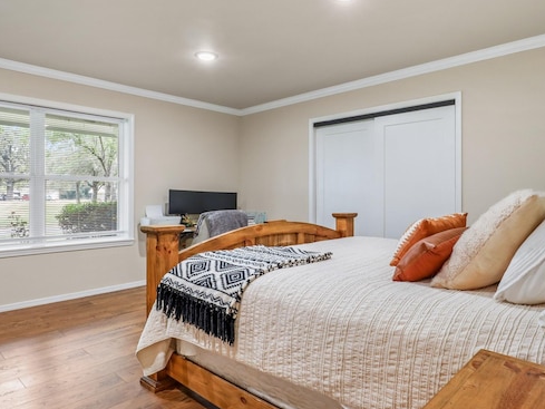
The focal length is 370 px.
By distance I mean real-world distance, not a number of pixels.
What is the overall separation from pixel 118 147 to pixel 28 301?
1.91 m

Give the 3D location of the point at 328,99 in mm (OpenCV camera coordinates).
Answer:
(691, -1287, 4544)

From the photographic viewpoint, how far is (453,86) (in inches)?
136

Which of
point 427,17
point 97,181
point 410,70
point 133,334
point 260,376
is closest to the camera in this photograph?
point 260,376

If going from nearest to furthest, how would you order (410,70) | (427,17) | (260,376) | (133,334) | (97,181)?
(260,376) → (427,17) → (133,334) → (410,70) → (97,181)

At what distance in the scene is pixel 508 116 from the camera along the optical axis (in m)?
3.11

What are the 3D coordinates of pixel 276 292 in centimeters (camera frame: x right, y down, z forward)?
(2, 37, 156)

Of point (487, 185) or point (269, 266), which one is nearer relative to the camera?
point (269, 266)

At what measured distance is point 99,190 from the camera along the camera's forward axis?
15.0 feet

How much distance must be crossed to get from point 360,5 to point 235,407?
253 centimetres

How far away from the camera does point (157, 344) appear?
206 centimetres

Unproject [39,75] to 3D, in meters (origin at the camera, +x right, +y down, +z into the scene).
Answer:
(-2.36, -1.32, 3.98)

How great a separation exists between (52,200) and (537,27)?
191 inches

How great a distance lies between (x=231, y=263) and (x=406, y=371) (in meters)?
1.03

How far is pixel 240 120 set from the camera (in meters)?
5.75

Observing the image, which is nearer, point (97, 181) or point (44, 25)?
point (44, 25)

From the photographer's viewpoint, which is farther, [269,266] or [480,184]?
[480,184]

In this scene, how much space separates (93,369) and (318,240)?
1.86 metres

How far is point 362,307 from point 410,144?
2.94m

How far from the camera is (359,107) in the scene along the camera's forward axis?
421 centimetres

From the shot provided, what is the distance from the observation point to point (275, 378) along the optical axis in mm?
1550

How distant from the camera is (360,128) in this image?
433 cm

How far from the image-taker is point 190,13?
8.85 feet
